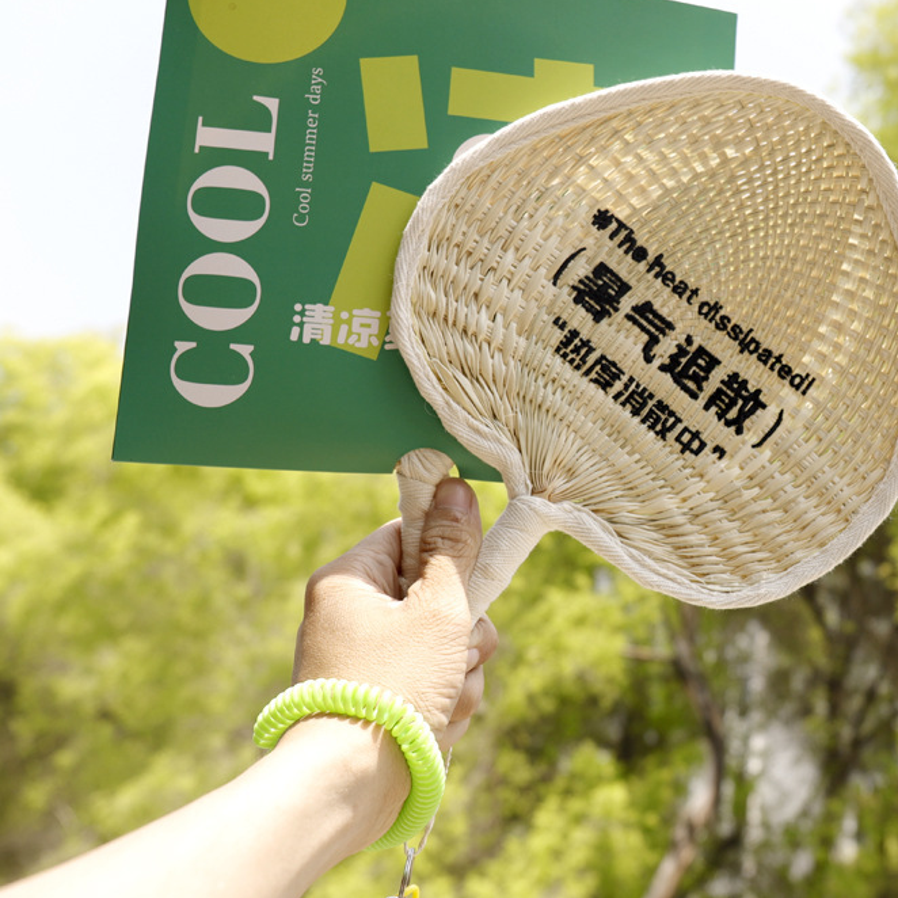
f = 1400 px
How wide is the green coil bracelet where the fingers would close on it? Tell me briefly. 0.072 metres or so.
How far does the green card near (x=331, y=178) sit from the green coil bracelet near (x=385, y=719)? Tell me briefly. That's roughly 0.254 metres.
